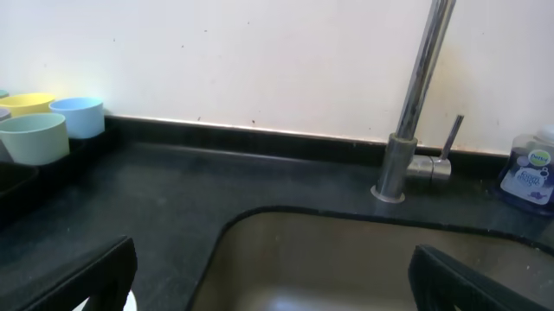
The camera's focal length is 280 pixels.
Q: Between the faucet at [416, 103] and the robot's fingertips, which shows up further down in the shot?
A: the robot's fingertips
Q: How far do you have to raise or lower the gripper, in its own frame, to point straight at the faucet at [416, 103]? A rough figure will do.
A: 3 centimetres down
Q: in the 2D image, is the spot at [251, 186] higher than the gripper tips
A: yes
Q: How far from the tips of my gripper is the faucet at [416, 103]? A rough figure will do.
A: 32 centimetres
